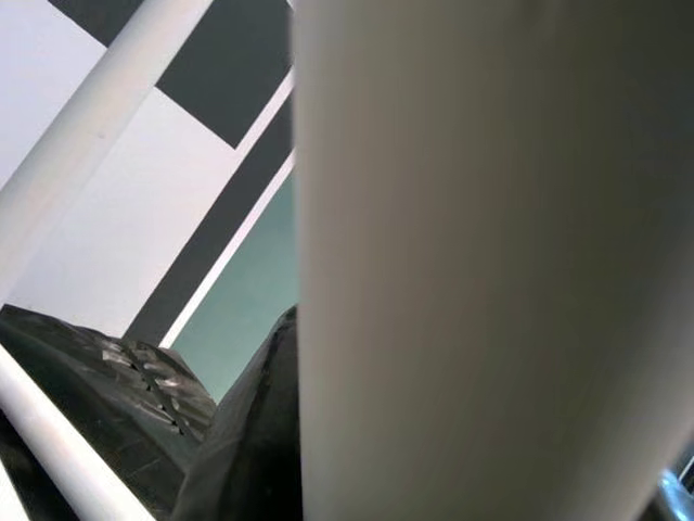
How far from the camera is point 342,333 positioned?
63 millimetres

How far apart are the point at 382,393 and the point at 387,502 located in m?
0.018

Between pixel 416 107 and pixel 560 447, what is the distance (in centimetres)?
4.9

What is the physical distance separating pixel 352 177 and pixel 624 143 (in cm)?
3.0

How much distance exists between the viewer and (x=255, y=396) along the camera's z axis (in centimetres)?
7.0

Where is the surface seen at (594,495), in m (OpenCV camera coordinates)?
(0.035, 0.034, 0.063)

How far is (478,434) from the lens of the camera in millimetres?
61

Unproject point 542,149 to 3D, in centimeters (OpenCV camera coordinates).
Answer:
(2.0, -1.2, 4.7)

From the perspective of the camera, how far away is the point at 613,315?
5.2 cm

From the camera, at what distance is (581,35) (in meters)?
0.044

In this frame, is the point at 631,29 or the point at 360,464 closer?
the point at 631,29

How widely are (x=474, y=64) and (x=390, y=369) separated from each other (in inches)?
1.54

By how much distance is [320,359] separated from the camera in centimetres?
6.7

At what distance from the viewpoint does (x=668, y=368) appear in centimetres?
5.7

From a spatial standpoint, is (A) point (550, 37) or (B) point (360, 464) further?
(B) point (360, 464)

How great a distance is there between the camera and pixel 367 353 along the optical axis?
6.2cm

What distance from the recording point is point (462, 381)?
58 mm

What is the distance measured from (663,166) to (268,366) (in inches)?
2.42

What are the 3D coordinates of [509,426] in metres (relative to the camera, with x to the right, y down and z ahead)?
(0.021, 0.023, 0.060)
